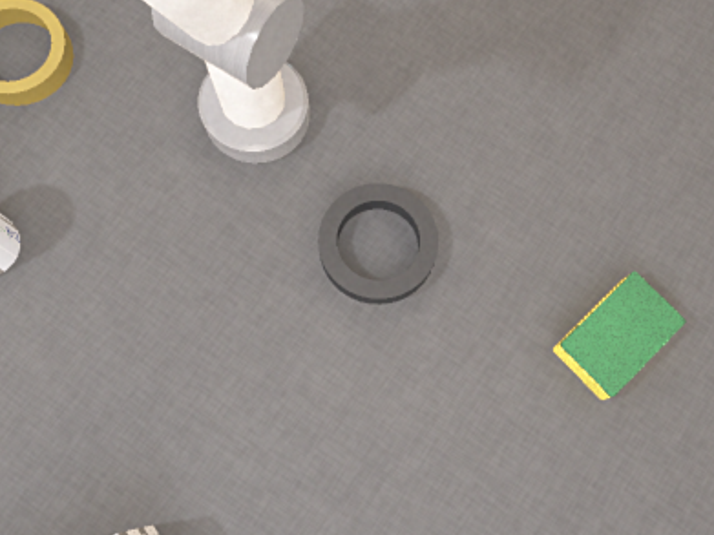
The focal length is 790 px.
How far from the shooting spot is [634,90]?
30.91 inches

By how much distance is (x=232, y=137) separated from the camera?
73.3 cm

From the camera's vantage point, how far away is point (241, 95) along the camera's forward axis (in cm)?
67.5

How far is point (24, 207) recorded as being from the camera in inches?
29.64

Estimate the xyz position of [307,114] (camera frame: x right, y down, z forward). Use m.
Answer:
(-0.046, -0.144, 0.754)

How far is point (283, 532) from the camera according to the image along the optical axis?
2.218 ft

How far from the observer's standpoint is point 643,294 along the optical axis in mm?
697

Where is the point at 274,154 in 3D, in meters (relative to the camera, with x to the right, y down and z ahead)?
(-0.076, -0.106, 0.749)

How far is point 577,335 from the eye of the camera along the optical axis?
0.688 m

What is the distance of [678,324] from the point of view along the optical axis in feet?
2.265

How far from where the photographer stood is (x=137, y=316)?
0.726m
